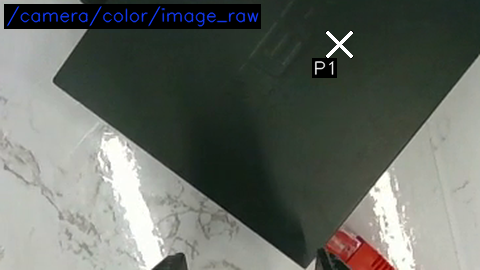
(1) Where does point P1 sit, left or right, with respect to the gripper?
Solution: Right
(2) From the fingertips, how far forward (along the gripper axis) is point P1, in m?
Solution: About 0.056 m
